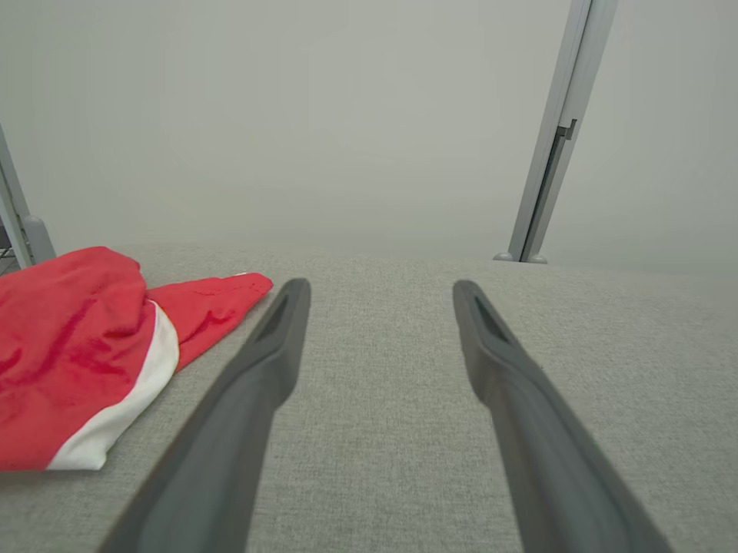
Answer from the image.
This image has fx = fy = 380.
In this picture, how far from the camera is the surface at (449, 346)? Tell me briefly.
29.3 cm or so.
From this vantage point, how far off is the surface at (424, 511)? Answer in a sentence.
It's 19.1 cm away.
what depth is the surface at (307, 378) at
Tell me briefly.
26.3 cm, roughly.
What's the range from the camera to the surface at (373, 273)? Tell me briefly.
Depth: 40.6 cm.
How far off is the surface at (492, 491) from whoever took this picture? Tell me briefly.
Close to 19.9 cm.
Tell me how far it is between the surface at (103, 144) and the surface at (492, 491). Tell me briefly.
Approximately 83.8 cm.
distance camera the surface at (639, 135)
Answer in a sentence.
I'd say 61.2 cm.
